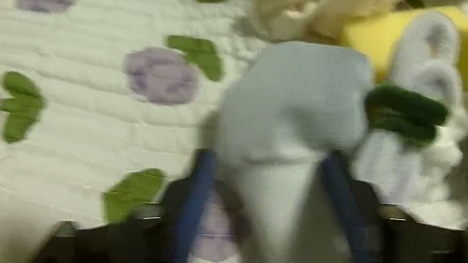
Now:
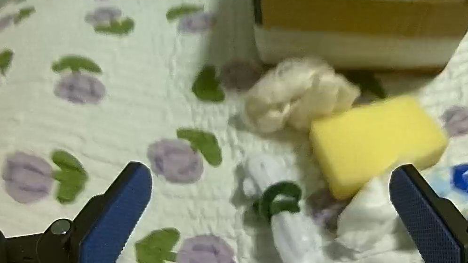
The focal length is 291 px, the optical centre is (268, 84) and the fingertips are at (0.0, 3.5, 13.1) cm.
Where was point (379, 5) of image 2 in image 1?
out of view
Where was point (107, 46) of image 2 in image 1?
out of view
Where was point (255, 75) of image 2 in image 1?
out of view
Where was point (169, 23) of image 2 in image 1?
out of view
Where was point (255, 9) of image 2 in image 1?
out of view
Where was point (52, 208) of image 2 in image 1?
out of view
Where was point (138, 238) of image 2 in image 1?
[107, 186]
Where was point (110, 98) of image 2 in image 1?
[82, 4]
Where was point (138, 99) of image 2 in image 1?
[118, 3]
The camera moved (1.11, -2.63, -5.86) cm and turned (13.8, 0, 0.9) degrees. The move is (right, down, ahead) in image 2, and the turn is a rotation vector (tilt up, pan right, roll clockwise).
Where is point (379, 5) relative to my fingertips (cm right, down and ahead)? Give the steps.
Same point in image 1: out of view, so can't triangulate
Depth by eye ~ 21.9 cm
Right of the camera ~ 9.1 cm
Down from the camera ~ -6.4 cm
From the fingertips = (right, down, depth) - fingertips = (9.1, -6.4, 21.9) - (0.0, 3.5, 13.1) = (9.1, -9.9, 8.8) cm
If I closed now, would that point be between the fingertips? no
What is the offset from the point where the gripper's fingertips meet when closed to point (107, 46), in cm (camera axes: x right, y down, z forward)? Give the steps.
Same point in image 1: out of view, so can't triangulate
Depth by eye ~ 28.0 cm
Right of the camera ~ -17.6 cm
Down from the camera ~ -4.1 cm
From the fingertips = (right, down, depth) - fingertips = (-17.6, -4.1, 28.0) - (0.0, 3.5, 13.1) = (-17.6, -7.6, 14.9) cm
If I closed now, would that point be between the fingertips? no
